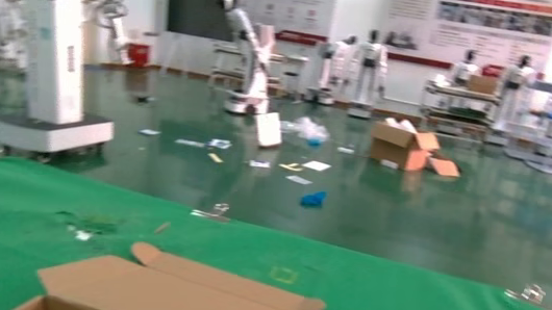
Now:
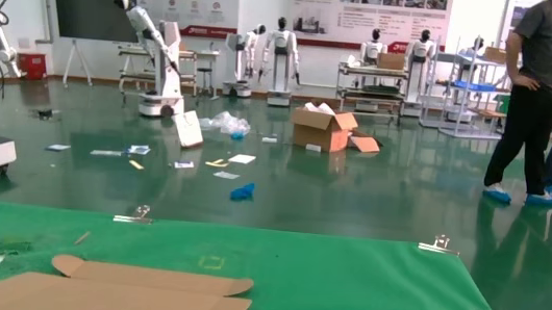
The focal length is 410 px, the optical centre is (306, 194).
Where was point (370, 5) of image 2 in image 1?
[467, 25]
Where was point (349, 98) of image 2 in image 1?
[432, 118]
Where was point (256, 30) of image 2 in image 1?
[347, 40]
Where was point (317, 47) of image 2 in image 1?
[406, 62]
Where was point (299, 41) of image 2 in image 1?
[388, 54]
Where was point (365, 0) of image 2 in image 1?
[463, 19]
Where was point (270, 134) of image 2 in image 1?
[346, 145]
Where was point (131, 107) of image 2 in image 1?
[218, 102]
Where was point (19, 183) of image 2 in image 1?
[110, 161]
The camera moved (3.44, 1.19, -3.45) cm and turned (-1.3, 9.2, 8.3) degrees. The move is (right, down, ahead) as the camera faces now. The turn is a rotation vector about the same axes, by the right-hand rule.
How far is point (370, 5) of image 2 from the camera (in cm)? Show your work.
In image 1: (467, 25)
Lens distortion: small
Without the rotation = (467, 25) rotated by (1.3, -9.2, -8.3) degrees = (371, 5)
Parallax in x = 371 - 370 = 1 px, too small to triangulate
Estimated depth ≈ 565.3 cm
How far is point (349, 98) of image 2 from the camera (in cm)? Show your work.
In image 1: (432, 118)
Lens distortion: small
Without the rotation = (432, 118) rotated by (1.3, -9.2, -8.3) degrees = (351, 99)
Parallax in x = 351 - 349 = 2 px, too small to triangulate
Estimated depth ≈ 586.9 cm
